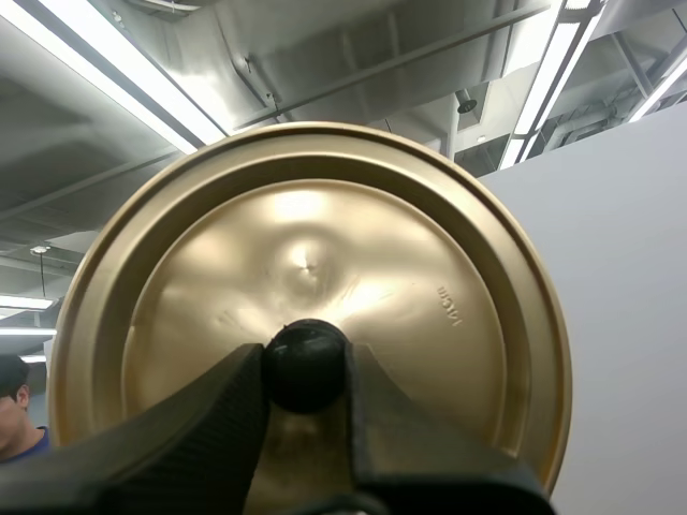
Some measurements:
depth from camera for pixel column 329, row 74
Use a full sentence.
In this image, the depth of pixel column 329, row 74 is roughly 2.09 m.
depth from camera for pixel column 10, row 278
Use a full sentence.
In this image, the depth of pixel column 10, row 278 is roughly 3.51 m.
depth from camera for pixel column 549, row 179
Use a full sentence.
In this image, the depth of pixel column 549, row 179 is roughly 0.43 m.
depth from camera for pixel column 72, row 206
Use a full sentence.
In this image, the depth of pixel column 72, row 206 is roughly 2.62 m.
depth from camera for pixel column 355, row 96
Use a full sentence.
In this image, the depth of pixel column 355, row 96 is roughly 2.27 m.
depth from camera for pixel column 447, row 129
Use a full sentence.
In this image, the depth of pixel column 447, row 129 is roughly 3.12 m.
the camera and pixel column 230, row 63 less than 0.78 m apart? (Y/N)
N
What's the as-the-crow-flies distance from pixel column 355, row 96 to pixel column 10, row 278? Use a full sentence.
Pixel column 10, row 278 lies at a distance from pixel column 355, row 96 of about 3.34 m.
